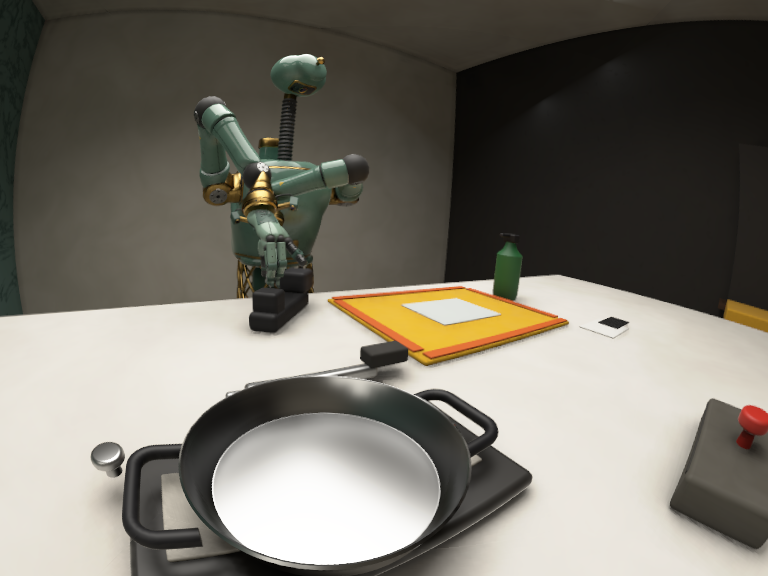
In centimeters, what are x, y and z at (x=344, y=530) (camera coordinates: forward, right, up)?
(14.2, -2.1, -12.7)

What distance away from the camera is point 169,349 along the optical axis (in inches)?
14.99

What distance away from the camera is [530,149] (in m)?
2.39

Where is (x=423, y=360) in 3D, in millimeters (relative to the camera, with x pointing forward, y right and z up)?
(408, 49, -90)

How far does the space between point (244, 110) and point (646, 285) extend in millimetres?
3051

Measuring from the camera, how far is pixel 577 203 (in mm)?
2105

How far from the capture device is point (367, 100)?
2.57 metres

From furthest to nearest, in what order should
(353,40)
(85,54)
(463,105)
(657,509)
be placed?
1. (463,105)
2. (353,40)
3. (85,54)
4. (657,509)

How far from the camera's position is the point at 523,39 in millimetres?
2044

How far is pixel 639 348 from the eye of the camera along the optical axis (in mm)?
472

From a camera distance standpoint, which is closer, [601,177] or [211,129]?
[211,129]

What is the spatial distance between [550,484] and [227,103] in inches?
105.02

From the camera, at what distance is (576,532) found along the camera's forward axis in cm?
15.2

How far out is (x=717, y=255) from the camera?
125.8 centimetres

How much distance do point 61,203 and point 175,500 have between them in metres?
2.63

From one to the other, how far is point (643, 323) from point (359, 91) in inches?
106.58

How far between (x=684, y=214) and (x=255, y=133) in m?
2.98

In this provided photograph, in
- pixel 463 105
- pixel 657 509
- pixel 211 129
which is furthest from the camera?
pixel 463 105

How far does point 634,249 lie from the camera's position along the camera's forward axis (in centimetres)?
176.1

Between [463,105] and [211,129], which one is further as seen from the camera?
[463,105]

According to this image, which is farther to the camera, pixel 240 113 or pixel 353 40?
pixel 353 40

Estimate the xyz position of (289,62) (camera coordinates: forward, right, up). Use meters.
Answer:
(0.716, -0.248, 0.593)

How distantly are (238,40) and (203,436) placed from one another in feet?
9.18
